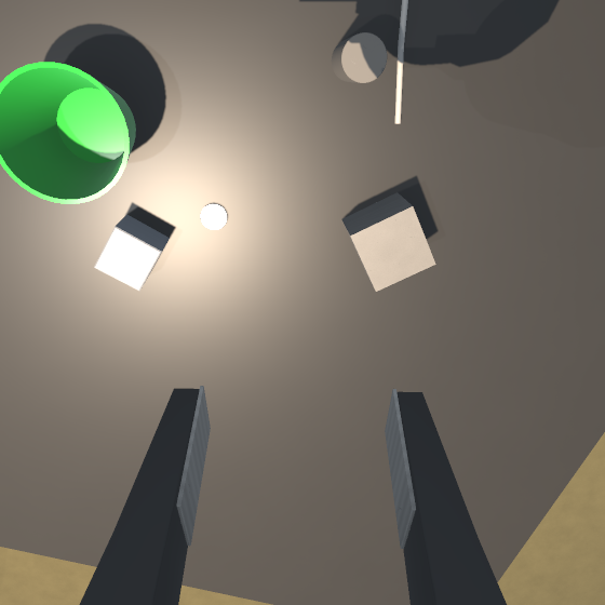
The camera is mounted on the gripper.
Input: Who is nearer to the camera, the block seen at (x=389, y=241) or the surface at (x=518, y=397)? Answer in a sentence.
Output: In the depth comparison of the block seen at (x=389, y=241) and the surface at (x=518, y=397), the closer one is the block seen at (x=389, y=241).
Input: Need the closer of the cylinder seen at (x=360, y=58) and the cup seen at (x=63, y=133) to the camera. Answer in a sentence.
Output: In the depth comparison of the cylinder seen at (x=360, y=58) and the cup seen at (x=63, y=133), the closer one is the cylinder.
Input: In this image, which is closer: the coin seen at (x=214, y=216) or the surface at (x=51, y=514)? Answer in a sentence.
Output: When the coin seen at (x=214, y=216) and the surface at (x=51, y=514) are compared by distance to the camera, the closer is the coin seen at (x=214, y=216).
Input: What's nearer the camera in this picture, the surface at (x=465, y=3) or the surface at (x=55, y=363)? Answer in a sentence.
Output: Out of the surface at (x=465, y=3) and the surface at (x=55, y=363), closest to the camera is the surface at (x=465, y=3).
